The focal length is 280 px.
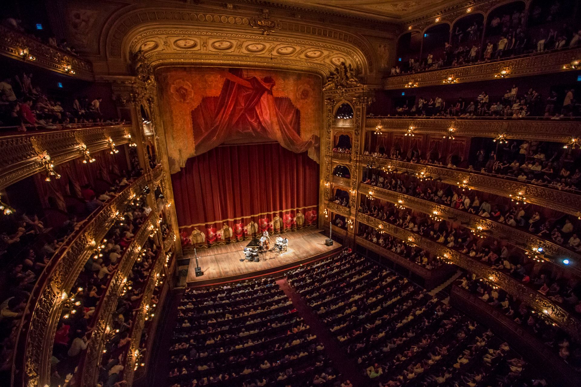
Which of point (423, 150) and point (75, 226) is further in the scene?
point (423, 150)

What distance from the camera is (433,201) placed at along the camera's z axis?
13.8 m

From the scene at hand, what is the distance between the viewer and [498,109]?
11086 mm

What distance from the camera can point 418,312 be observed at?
11883 mm

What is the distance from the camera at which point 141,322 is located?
30.4 feet

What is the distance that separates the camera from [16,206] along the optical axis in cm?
647

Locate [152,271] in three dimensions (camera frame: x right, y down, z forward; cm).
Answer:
(-549, 310, 1095)

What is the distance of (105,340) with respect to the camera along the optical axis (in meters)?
7.11

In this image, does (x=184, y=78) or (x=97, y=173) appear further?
(x=184, y=78)

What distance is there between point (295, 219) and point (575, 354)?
14756 mm

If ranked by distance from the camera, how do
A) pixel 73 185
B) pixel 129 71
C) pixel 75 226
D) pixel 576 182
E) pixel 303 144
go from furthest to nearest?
pixel 303 144
pixel 129 71
pixel 576 182
pixel 73 185
pixel 75 226

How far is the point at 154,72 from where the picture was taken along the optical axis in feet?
47.6

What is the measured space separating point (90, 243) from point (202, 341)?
584 cm

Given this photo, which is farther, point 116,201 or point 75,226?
point 116,201

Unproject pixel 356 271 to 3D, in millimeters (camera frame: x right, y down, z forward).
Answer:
(3549, 4179, 14719)

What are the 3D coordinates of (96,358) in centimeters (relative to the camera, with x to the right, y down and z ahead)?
(-459, 392, 654)

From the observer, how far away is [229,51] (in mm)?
14422

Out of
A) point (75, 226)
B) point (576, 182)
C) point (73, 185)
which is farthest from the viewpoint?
point (576, 182)

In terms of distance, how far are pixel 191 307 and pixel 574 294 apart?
14455 millimetres

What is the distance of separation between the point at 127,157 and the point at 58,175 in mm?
6181

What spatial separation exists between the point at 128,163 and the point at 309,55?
11.0m

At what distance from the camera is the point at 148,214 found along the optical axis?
37.7 ft

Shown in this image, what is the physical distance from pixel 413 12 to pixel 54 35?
1488 cm
